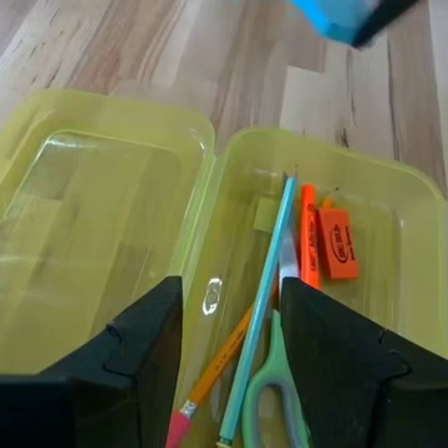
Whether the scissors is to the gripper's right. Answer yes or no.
yes
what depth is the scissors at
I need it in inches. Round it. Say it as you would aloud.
eight inches
